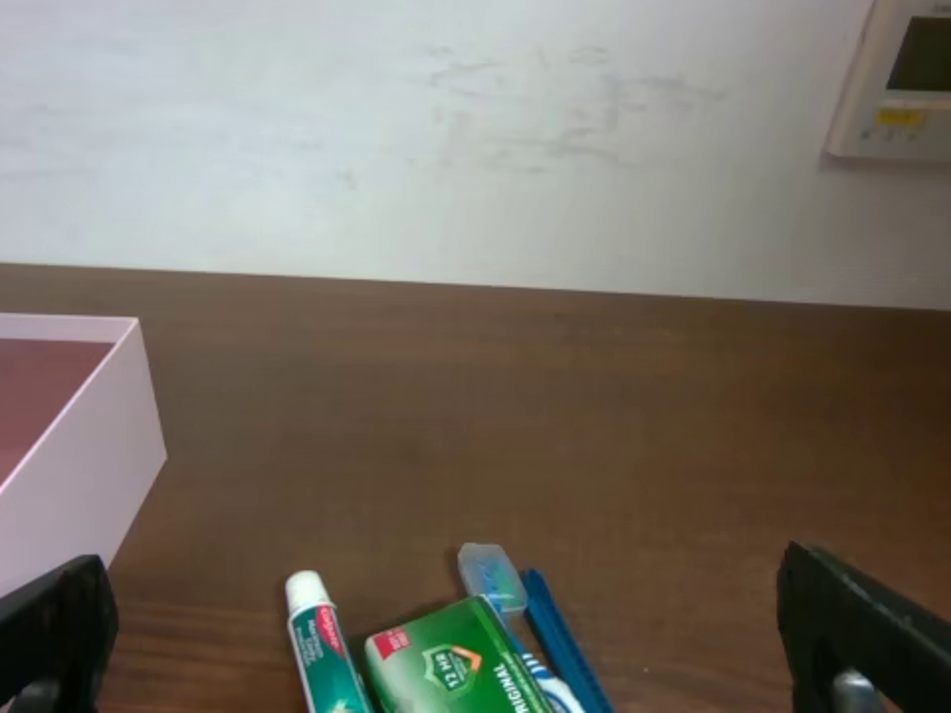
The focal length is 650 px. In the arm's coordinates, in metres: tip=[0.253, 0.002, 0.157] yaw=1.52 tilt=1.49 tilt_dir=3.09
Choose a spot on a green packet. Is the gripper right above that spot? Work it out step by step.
Green packet: at (442, 660)
Spot straight below the gripper: below the picture
Gap right in the picture ≈ 0.014 m
Gap up in the picture ≈ 0.089 m
Picture right, in the arm's axes = (cos(yaw), sin(yaw)) = (cos(1.52), sin(1.52)) = (0.051, 0.999)
Picture up, in the arm's axes = (-sin(yaw), cos(yaw)) = (-0.999, 0.051)
Move = gap right × picture right + gap up × picture up = 0.014 × (0.051, 0.999) + 0.089 × (-0.999, 0.051) = (-0.088, 0.019) m
Goal = tip + move = (0.253, 0.002) + (-0.088, 0.019) = (0.165, 0.021) m
Length of the move = √((-0.088)² + 0.019²) = 0.090 m
Lined up (within 0.02 m)? 0.090 ≥ 0.02, so no
